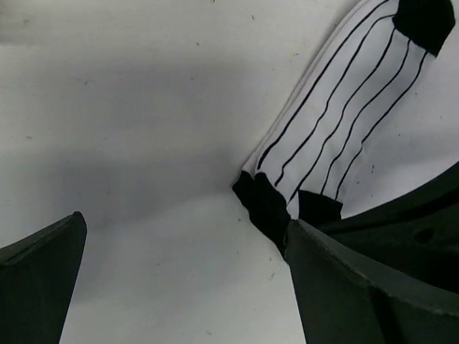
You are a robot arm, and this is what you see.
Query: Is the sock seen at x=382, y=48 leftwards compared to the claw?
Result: no
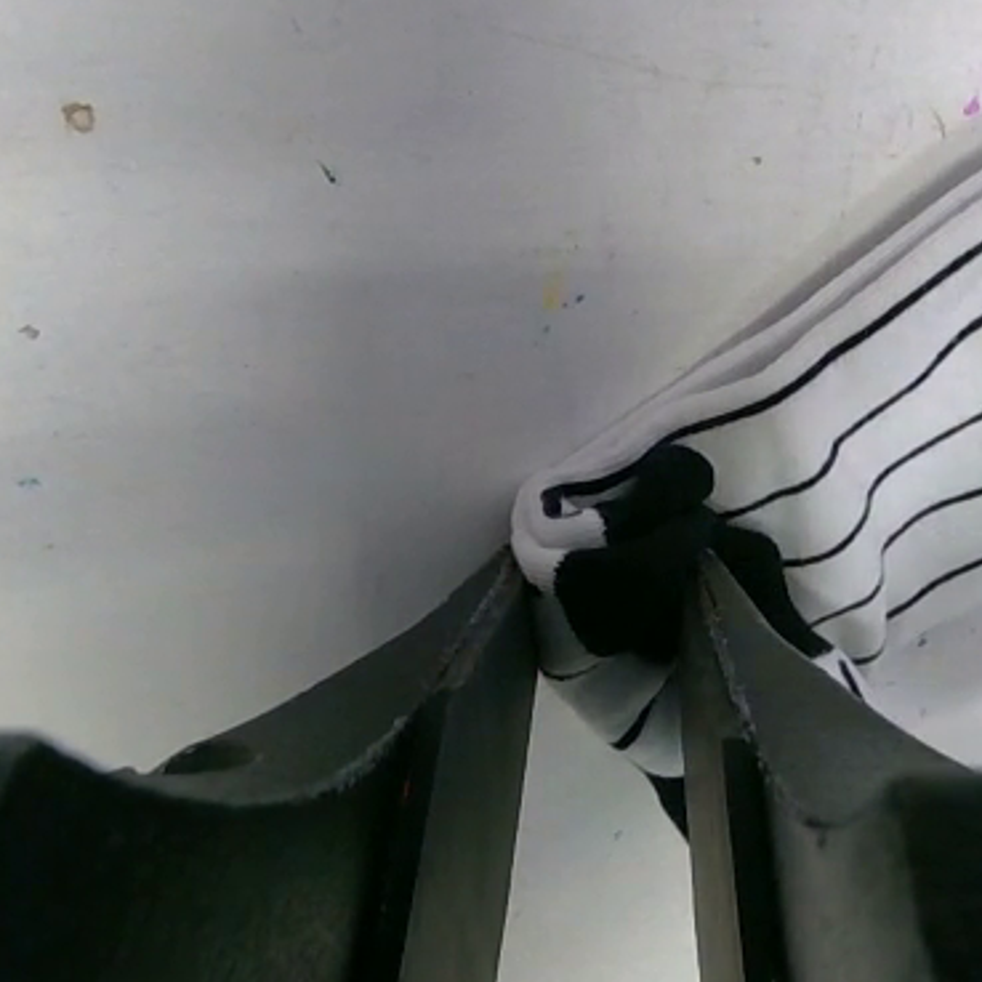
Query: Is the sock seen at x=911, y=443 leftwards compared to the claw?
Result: no
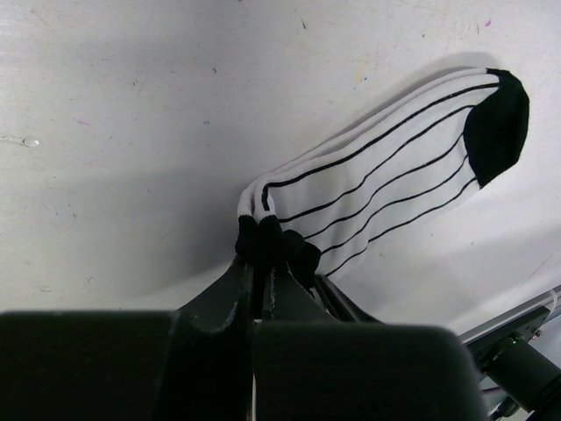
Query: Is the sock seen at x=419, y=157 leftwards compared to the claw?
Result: no
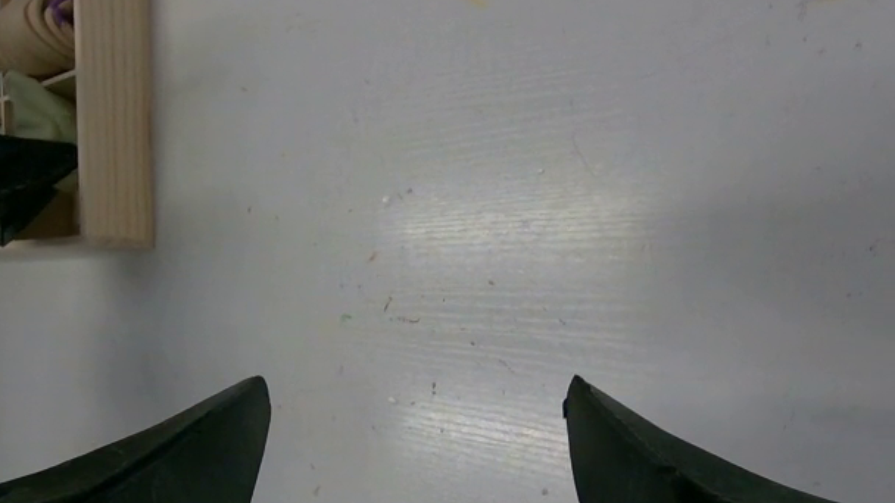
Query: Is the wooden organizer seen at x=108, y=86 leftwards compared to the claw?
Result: yes
